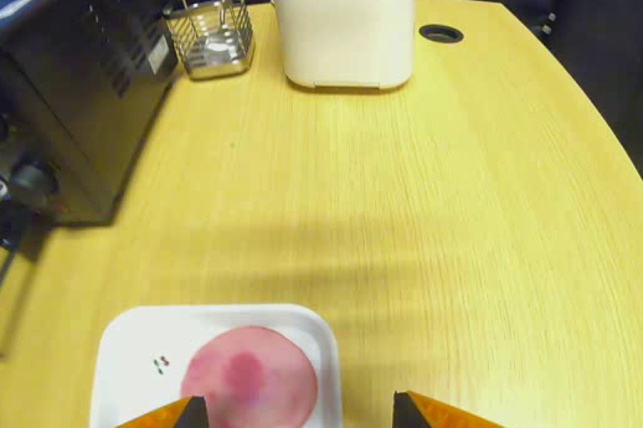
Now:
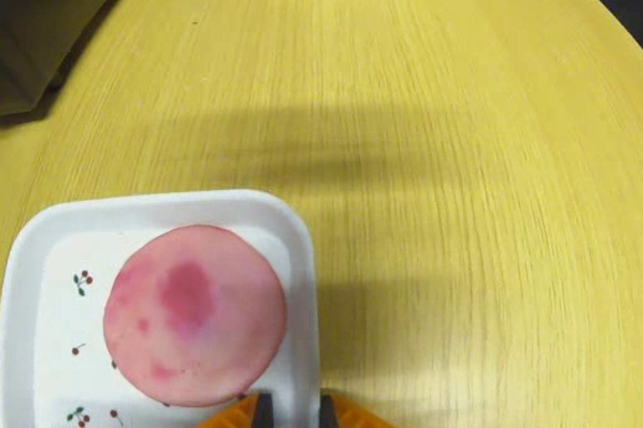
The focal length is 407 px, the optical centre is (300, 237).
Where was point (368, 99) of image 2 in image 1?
[374, 222]
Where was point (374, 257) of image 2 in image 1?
[378, 346]
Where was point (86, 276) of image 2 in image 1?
[163, 360]
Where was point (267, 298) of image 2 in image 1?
[303, 377]
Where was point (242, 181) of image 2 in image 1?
[280, 291]
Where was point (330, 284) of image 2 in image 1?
[346, 366]
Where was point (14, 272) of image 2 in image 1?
[102, 354]
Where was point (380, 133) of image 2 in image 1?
[383, 250]
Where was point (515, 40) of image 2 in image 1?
[497, 151]
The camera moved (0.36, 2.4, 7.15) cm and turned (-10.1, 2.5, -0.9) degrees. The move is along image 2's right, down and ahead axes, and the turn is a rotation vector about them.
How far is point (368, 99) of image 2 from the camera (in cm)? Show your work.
Match in image 1: (374, 222)
Lens distortion: too large to triangulate
Estimated depth ~ 20.6 cm
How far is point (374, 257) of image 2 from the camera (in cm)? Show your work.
Match in image 1: (378, 346)
Lens distortion: too large to triangulate
Estimated depth ~ 17.3 cm
